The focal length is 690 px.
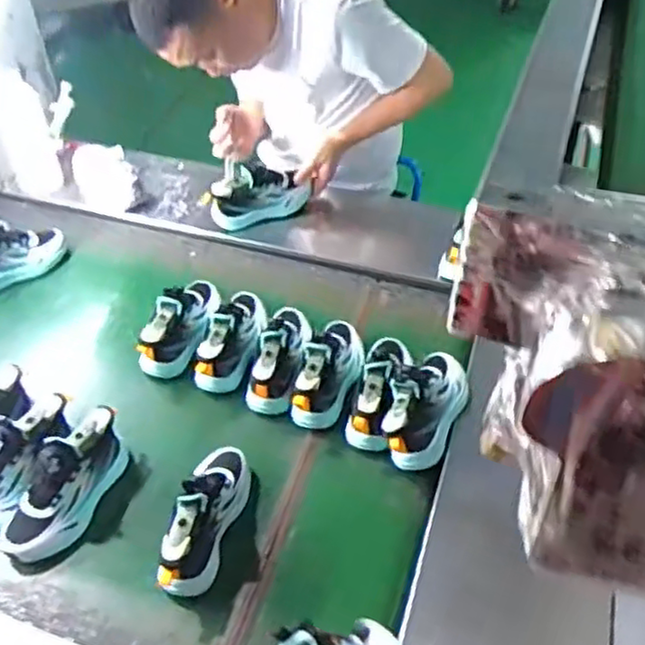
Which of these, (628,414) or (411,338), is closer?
(628,414)

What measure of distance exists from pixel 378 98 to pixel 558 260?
1105 mm

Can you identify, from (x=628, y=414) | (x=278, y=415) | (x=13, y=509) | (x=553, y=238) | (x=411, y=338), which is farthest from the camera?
(x=411, y=338)

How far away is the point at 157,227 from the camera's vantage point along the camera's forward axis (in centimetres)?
142.3

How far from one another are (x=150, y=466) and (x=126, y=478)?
37 millimetres

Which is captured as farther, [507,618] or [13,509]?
[13,509]

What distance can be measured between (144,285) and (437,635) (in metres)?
0.803

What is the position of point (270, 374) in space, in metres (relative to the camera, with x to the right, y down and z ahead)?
(-0.080, 0.080, 1.061)

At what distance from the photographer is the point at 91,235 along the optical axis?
1373mm

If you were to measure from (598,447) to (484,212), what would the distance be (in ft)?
0.453

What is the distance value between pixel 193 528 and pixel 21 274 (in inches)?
27.62

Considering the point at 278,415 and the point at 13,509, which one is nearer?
the point at 13,509

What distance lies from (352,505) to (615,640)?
1.213 ft

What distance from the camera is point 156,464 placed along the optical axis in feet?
3.342

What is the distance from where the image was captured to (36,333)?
1.316 m

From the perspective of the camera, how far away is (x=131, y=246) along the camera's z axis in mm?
1430

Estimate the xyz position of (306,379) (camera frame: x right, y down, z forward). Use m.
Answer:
(-0.024, 0.086, 1.026)

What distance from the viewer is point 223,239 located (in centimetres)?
134.3

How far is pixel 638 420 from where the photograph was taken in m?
0.331

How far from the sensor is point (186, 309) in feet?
3.786

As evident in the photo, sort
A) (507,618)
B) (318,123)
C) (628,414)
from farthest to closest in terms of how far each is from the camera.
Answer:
1. (318,123)
2. (507,618)
3. (628,414)

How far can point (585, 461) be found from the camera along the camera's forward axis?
36.4 cm

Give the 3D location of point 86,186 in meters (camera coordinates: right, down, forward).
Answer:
(-0.510, -0.293, 1.480)
